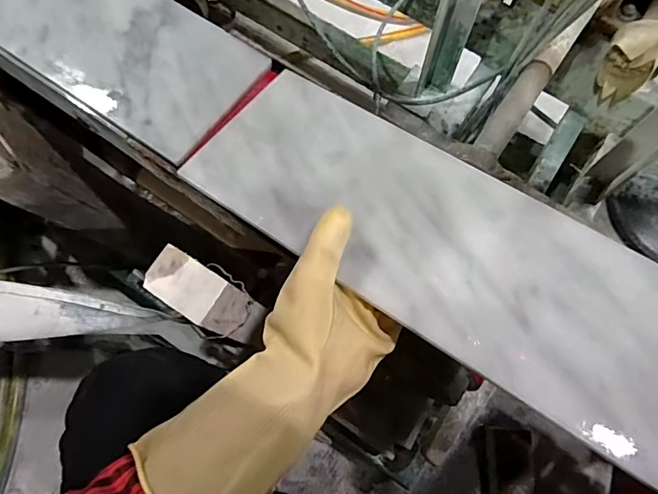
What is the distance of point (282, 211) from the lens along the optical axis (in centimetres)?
38.4

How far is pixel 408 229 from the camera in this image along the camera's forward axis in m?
0.365

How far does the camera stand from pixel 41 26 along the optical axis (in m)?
0.504

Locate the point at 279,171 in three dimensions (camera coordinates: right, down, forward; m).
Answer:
(-0.043, -0.066, 0.405)

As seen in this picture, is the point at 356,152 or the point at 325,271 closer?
the point at 325,271

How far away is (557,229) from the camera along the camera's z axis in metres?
0.351

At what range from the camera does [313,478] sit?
3.417ft

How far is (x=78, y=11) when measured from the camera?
512 millimetres

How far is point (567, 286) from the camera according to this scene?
0.332 meters

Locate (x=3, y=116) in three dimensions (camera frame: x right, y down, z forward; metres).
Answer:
(-0.405, -0.163, 0.595)

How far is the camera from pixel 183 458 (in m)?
0.292

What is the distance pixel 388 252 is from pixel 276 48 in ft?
4.138

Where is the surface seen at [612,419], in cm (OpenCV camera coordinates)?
(18.7, 11.4, 29.2)

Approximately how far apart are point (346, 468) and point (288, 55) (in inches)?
46.05

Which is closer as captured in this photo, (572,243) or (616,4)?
(572,243)

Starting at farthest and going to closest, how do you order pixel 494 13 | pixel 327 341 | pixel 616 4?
pixel 494 13 → pixel 616 4 → pixel 327 341

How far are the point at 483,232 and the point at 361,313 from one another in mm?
116

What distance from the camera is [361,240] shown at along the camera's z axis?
1.194 ft

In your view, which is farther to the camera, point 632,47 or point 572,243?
point 632,47

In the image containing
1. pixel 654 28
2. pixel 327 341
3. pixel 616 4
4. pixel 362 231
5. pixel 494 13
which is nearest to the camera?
pixel 327 341

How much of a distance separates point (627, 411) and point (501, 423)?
2.668 ft

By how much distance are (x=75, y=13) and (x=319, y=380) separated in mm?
475

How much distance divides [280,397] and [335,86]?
123.7cm
